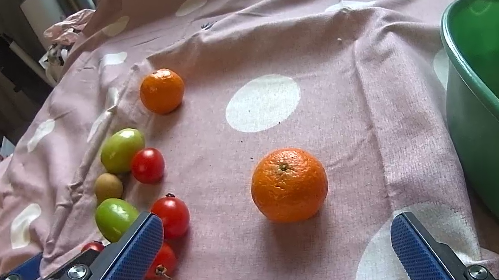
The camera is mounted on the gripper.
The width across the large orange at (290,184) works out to 41 mm.
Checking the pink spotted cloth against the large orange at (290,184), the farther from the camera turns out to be the pink spotted cloth.
